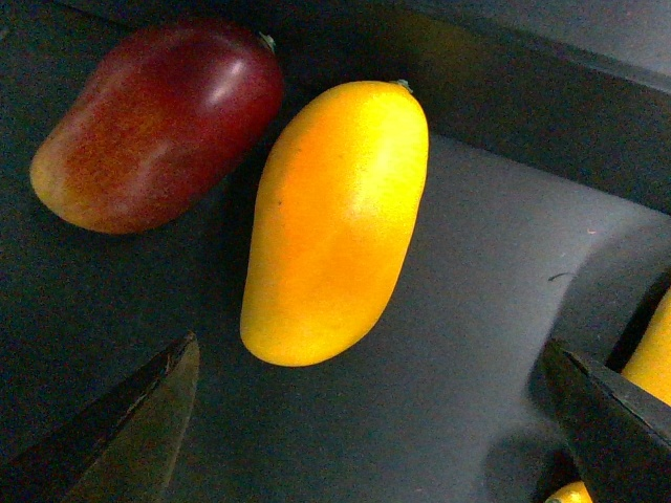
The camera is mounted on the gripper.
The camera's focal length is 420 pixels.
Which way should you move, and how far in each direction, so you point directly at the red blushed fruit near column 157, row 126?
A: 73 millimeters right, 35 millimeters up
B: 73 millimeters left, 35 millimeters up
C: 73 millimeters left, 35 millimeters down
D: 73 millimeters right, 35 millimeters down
B
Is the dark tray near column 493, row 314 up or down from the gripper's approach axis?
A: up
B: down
B
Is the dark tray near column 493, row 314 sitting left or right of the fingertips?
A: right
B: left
A
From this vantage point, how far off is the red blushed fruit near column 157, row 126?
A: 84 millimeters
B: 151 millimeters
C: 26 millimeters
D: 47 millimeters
B
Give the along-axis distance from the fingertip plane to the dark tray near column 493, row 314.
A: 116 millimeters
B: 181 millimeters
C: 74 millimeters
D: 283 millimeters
C
